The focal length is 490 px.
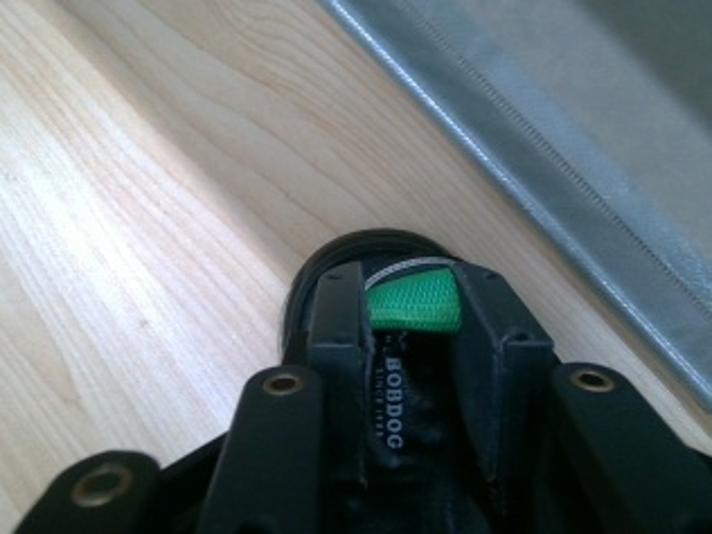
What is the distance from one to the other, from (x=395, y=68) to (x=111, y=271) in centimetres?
13.9

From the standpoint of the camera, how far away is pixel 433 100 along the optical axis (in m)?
0.197

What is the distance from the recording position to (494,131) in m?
0.193

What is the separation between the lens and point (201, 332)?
18.8cm

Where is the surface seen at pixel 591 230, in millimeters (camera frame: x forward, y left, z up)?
(186, -91, 14)

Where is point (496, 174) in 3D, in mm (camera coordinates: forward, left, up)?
(188, -54, 36)

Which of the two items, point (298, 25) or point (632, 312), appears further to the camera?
point (298, 25)

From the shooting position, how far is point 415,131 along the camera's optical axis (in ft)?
0.646

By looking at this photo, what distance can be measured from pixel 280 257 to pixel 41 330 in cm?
9.6

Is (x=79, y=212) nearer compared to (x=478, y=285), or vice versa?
(x=478, y=285)

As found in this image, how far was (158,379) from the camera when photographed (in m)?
0.186

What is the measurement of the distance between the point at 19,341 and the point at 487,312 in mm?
187

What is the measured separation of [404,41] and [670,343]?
0.156 m

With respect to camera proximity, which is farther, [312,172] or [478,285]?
[312,172]

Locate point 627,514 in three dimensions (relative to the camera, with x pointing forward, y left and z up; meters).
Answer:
(0.047, -0.027, -0.024)

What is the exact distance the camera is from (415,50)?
0.200 metres

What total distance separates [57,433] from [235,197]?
111 millimetres

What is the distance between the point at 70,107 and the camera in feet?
0.664

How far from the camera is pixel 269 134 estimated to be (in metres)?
0.198

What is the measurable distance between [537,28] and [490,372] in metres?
0.178

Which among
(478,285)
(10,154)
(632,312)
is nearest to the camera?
(478,285)

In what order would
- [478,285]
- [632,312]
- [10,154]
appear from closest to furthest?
[478,285]
[632,312]
[10,154]

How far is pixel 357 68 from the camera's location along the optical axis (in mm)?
201
